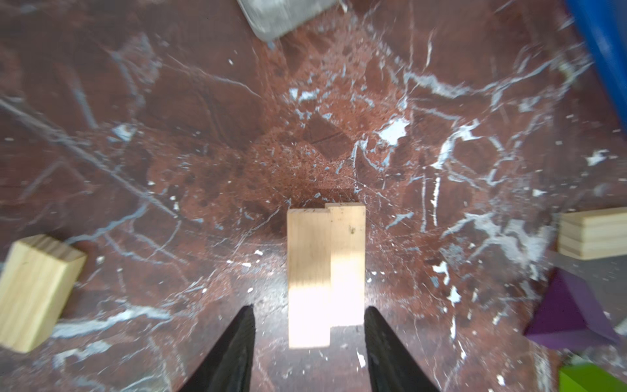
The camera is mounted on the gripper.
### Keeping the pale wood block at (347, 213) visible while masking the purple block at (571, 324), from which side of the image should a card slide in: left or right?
right

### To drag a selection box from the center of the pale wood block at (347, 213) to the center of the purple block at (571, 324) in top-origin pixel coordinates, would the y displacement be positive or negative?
positive

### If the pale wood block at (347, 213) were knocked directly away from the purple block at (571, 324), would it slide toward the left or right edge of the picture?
left

